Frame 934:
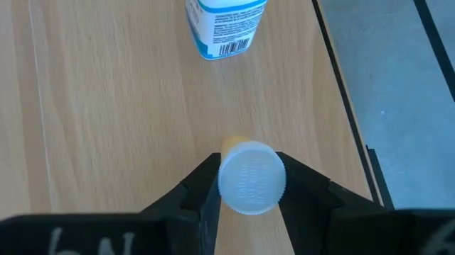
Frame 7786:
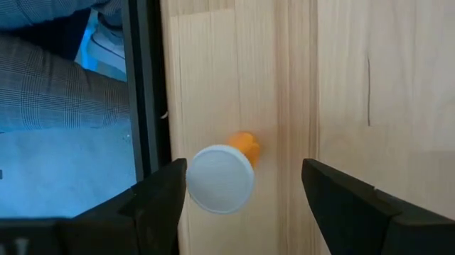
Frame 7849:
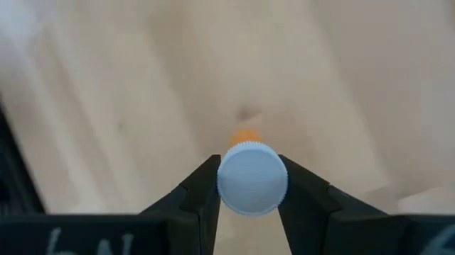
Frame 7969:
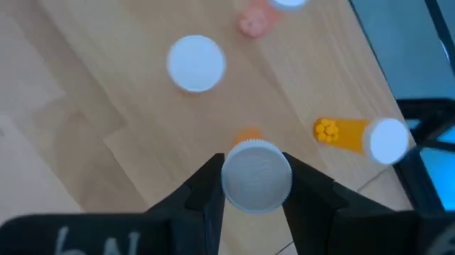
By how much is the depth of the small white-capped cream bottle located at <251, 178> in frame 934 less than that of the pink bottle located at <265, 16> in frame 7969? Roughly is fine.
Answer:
3 in
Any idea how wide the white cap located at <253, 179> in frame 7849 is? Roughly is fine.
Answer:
~1 in
